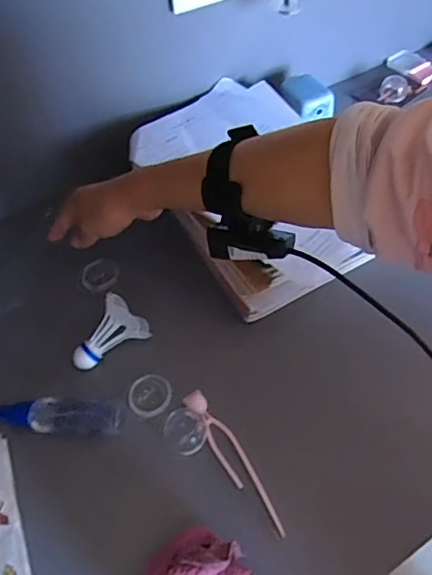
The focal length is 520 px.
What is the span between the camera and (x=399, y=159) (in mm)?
281

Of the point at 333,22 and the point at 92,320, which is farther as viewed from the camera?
the point at 333,22

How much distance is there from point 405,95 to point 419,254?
0.63 metres

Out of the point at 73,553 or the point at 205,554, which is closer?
the point at 205,554

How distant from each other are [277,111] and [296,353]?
12.84 inches

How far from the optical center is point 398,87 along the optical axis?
2.638ft

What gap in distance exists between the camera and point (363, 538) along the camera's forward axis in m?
0.48

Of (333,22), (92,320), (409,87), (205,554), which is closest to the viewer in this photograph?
(205,554)

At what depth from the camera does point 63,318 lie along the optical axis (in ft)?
2.01

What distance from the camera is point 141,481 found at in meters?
0.51

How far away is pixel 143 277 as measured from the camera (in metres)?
0.61

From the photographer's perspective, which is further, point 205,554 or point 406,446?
point 406,446

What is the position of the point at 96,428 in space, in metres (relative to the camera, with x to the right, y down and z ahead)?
(-0.113, 0.133, 0.525)

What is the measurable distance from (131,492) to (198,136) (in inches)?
16.05

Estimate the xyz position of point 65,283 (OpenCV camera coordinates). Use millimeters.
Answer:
(-176, -6, 629)

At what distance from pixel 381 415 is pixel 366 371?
0.05 m

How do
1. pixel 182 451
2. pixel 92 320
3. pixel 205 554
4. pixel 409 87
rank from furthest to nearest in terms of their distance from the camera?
1. pixel 409 87
2. pixel 92 320
3. pixel 182 451
4. pixel 205 554

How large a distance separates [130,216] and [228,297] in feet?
0.54

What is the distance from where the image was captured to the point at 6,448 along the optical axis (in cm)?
53.2

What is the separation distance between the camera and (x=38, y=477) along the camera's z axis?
50.5 centimetres

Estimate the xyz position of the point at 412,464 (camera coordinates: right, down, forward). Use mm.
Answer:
(195, 174, 528)

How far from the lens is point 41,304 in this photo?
2.057 ft

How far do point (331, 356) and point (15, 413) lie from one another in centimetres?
32.8
